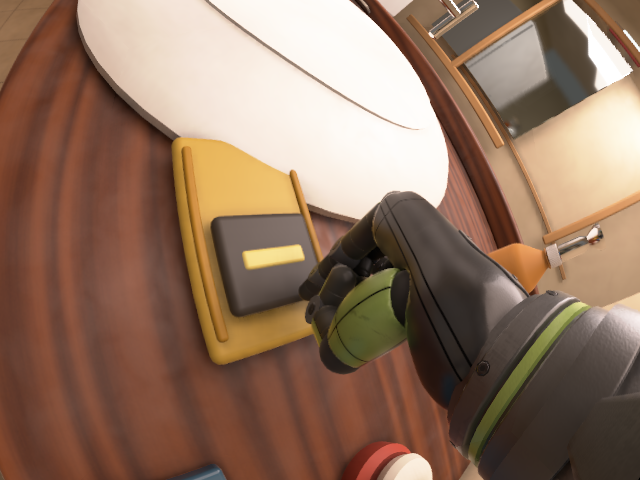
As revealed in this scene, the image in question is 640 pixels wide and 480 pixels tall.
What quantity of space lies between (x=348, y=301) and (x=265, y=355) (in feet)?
0.435

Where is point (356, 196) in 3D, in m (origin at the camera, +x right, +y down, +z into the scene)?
(0.040, -0.048, 0.305)

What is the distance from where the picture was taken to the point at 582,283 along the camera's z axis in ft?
4.145

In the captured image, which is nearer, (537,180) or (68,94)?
(68,94)

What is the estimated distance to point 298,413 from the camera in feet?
0.670

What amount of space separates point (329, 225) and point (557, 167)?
1.908 meters

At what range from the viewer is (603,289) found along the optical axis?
1.143 metres

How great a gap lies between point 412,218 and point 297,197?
0.513 ft

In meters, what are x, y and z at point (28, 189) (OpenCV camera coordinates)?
(-0.215, -0.037, 0.127)

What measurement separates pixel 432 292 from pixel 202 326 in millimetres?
148

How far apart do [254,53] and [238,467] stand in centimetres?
37.4

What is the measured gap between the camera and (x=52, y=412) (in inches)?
3.77

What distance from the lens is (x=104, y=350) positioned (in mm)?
137

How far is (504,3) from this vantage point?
124.5 cm

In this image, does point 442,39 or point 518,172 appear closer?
point 518,172

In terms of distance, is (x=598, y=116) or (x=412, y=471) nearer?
(x=412, y=471)

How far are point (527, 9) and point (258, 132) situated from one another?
92.39 inches

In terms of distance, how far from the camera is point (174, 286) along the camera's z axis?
7.27 inches

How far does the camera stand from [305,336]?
21.5 centimetres

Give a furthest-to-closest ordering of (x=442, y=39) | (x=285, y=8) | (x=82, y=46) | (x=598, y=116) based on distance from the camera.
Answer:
(x=442, y=39)
(x=598, y=116)
(x=285, y=8)
(x=82, y=46)

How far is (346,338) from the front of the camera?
0.107m

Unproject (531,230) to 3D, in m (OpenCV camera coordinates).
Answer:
(1.421, -0.064, 1.535)

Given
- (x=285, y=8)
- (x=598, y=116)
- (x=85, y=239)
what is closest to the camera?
(x=85, y=239)
